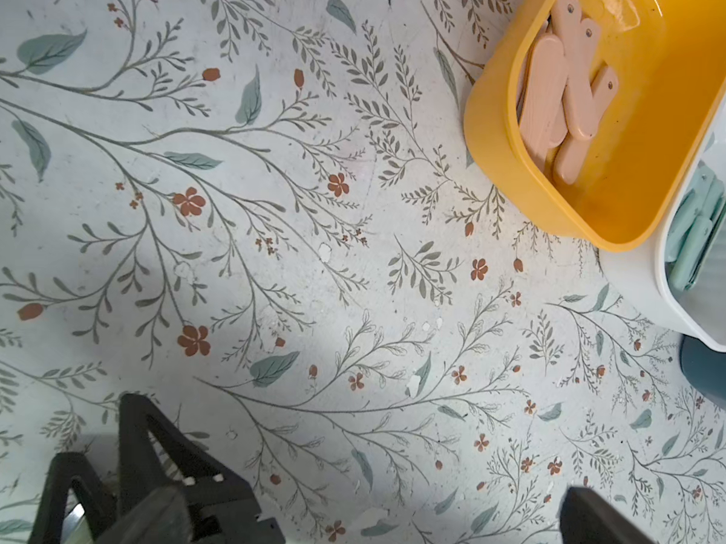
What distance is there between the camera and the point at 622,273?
13.21 inches

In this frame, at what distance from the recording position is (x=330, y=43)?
10.11 inches

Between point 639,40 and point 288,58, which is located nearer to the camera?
point 288,58

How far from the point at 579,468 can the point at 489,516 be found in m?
0.102

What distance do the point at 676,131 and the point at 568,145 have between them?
0.267 feet

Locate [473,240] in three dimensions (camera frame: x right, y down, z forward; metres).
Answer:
(0.083, -0.022, 0.303)

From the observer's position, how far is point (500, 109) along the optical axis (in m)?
0.235

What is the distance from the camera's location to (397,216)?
11.07 inches

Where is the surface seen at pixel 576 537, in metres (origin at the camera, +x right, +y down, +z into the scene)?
(0.046, 0.054, 0.084)

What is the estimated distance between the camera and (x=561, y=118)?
306 millimetres

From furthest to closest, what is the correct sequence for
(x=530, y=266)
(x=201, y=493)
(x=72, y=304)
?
1. (x=530, y=266)
2. (x=72, y=304)
3. (x=201, y=493)

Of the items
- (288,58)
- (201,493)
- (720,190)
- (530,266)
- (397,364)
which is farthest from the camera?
(720,190)

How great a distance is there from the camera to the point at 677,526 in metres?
0.423

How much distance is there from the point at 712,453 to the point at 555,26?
46.1 centimetres

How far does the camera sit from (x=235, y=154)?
24.5 centimetres

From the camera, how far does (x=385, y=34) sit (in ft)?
0.878

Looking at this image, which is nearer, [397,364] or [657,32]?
[397,364]

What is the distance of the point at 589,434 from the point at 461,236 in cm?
22.4

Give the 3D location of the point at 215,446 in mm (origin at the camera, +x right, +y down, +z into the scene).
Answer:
(-90, 101, 255)

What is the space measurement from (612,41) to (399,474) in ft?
1.210

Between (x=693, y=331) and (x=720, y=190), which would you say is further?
(x=720, y=190)

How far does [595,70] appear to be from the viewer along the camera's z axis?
326 millimetres

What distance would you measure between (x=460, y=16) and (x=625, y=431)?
0.377 meters
